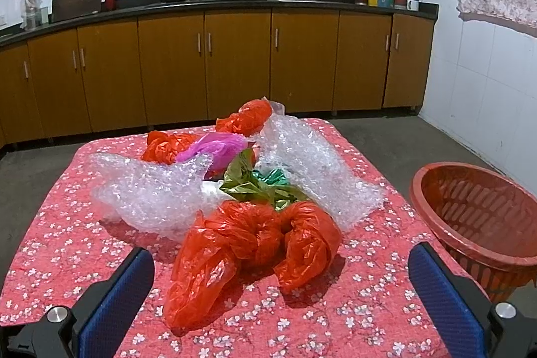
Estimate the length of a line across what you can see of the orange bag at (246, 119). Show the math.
Real size ≈ 7.3 cm
Edges: (226, 132), (271, 106)
Size in pixels = √((271 − 226)² + (132 − 106)²) = 52 px
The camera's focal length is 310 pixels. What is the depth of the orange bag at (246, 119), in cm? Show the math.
Distance from the camera = focal length × real size ÷ size in pixels = 310 × 7.3 ÷ 52 = 43.5 cm
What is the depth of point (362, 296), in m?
0.274
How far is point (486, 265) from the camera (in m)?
0.296
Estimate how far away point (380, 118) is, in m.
2.048
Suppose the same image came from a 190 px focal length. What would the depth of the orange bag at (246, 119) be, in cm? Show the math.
Distance from the camera = focal length × real size ÷ size in pixels = 190 × 7.3 ÷ 52 = 26.7 cm
